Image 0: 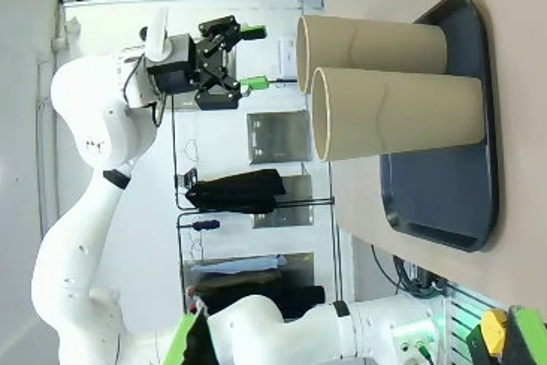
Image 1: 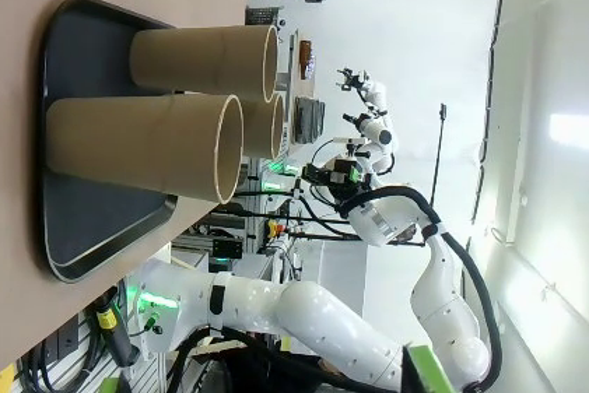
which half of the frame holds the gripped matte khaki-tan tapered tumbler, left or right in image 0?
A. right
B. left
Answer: A
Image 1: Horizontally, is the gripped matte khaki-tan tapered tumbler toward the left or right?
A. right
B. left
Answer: B
